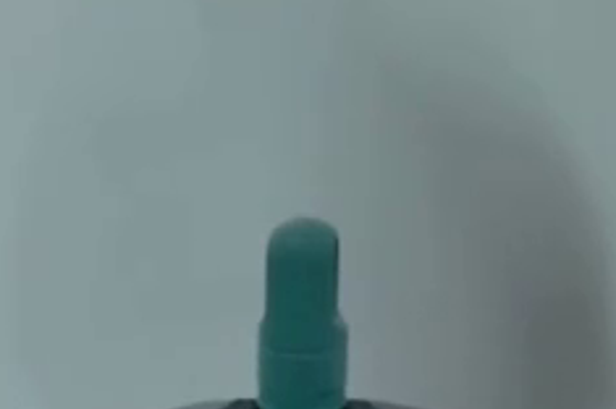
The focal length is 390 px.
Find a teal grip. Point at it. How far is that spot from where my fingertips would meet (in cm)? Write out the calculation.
Where the fingertips would meet: at (279, 385), depth ≈ 10.7 cm
Teal grip: at (305, 339), depth ≈ 10.1 cm
Forward = object depth - fingertip depth = 10.1 - 10.7 = -0.6 cm
Right of the fingertips ≈ 0.7 cm
Down from the fingertips ≈ -1.6 cm
Straight-line distance = sqrt(forward^2 + right^2 + down^2) = sqrt((-0.6)^2 + 0.7^2 + (-1.6)^2) = 1.8 cm
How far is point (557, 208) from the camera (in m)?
0.305
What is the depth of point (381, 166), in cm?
31.8
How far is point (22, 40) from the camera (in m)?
0.343
